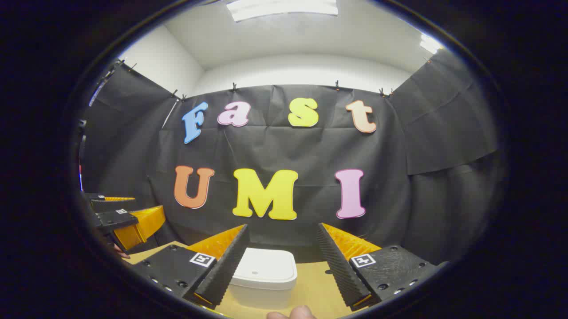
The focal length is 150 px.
the spot at (311, 239) or the spot at (212, 82) in front - the spot at (311, 239)
the spot at (239, 114) or the spot at (353, 169) in front - the spot at (353, 169)
the spot at (290, 97) or the spot at (238, 187) in front - the spot at (238, 187)
the spot at (329, 118) depth from viewpoint - 85.8 cm
